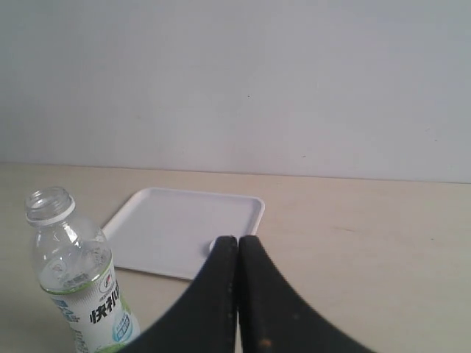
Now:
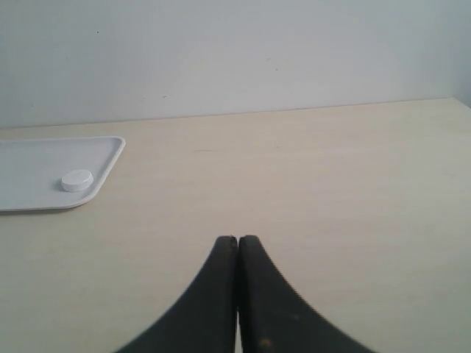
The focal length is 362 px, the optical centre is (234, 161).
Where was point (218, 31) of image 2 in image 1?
[372, 100]
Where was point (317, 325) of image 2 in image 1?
on the gripper
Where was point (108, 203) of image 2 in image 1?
hidden
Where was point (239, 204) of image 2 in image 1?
[386, 316]
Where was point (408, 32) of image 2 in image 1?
out of view
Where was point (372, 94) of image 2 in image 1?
out of view
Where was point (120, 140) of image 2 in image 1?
[259, 203]
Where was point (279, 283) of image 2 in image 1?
on the gripper
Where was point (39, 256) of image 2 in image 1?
hidden
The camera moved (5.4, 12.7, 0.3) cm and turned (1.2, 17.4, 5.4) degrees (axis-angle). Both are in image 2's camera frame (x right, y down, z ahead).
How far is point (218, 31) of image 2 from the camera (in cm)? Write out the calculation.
In image 1: (372, 100)
Lens distortion: small
With the camera's turn undone = (372, 100) rotated by (-1.2, -17.4, -5.4) degrees = (250, 104)
Shift in y = 104 - 31 = 73 px
Pixels from centre = 104 - 161 = -57 px
Depth = (focal length · move down - pixels from centre · move ahead) / shift = (362 · 12.7 - (-57) · 0.3) / 73 = (4597.4 - (-17.1)) / 73 = 4614.5 / 73 = 63.2 cm
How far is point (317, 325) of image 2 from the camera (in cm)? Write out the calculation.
In image 1: it moves with the camera, so can't triangulate
Depth ≈ 7.0 cm
